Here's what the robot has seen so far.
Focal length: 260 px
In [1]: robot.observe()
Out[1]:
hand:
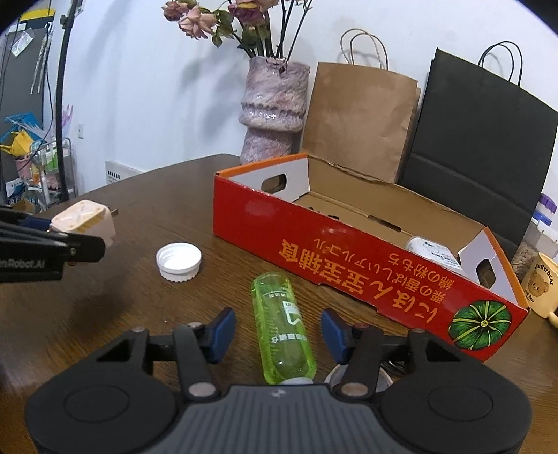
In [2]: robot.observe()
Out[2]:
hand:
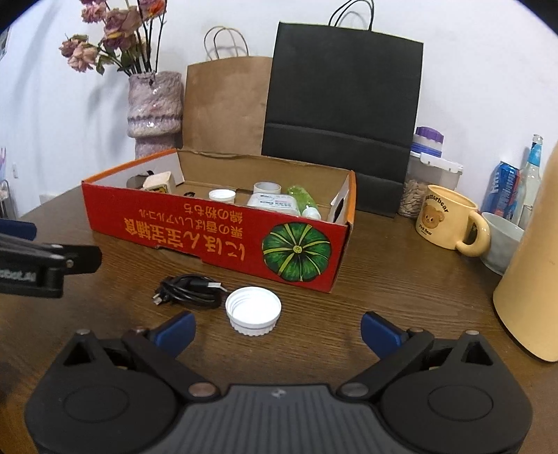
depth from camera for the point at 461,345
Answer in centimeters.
~7.0 cm
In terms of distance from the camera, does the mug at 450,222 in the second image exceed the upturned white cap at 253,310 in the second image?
Yes
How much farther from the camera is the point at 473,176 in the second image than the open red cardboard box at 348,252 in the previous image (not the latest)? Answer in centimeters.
24.6 cm
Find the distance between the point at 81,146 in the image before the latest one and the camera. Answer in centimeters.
~109.3 cm
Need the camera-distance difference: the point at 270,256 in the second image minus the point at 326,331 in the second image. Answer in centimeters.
~3.3 cm
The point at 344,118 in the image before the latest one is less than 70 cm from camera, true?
Yes
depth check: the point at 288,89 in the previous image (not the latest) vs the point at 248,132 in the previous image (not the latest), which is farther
The point at 248,132 in the previous image (not the latest)
